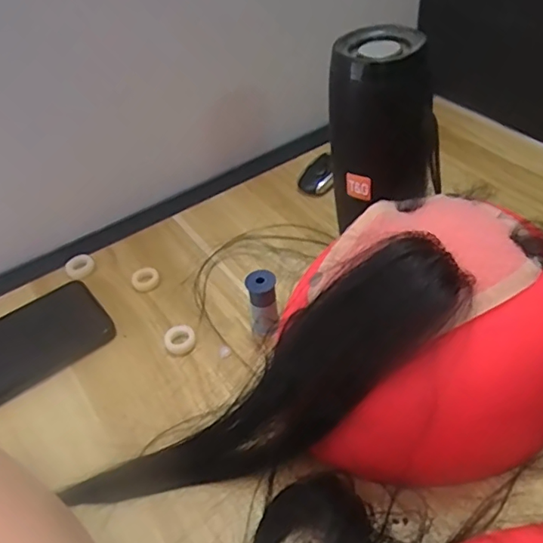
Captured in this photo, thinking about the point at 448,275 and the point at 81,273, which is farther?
the point at 81,273

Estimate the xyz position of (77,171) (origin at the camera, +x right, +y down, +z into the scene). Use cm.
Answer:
(-14.7, -7.6, 40.7)

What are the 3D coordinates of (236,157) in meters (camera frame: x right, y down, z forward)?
(-0.037, -0.123, 0.574)

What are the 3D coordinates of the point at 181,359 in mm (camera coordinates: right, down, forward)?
(-67, 66, 399)

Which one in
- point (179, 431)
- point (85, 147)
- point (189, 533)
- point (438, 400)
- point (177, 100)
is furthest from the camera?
point (177, 100)

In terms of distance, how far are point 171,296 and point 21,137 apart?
0.175 metres

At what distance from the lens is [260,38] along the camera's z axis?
474mm

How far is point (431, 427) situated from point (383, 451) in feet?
0.093

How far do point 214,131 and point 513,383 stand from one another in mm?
365

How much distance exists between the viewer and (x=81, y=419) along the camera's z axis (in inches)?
14.55

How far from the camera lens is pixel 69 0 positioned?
23.8 centimetres

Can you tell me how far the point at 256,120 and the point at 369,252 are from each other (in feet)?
1.037

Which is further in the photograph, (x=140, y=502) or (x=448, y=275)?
(x=140, y=502)

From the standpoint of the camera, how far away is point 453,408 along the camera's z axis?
0.259m

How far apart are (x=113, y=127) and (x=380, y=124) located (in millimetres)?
193

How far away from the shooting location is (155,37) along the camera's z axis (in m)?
0.355

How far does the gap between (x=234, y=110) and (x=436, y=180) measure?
0.232 meters

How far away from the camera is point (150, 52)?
1.187 feet

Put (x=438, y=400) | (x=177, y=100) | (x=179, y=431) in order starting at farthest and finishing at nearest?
(x=177, y=100), (x=179, y=431), (x=438, y=400)

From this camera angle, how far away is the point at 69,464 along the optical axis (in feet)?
1.124

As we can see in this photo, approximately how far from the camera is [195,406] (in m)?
0.368

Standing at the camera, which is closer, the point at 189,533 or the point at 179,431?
the point at 189,533

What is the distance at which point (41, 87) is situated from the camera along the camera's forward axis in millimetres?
280
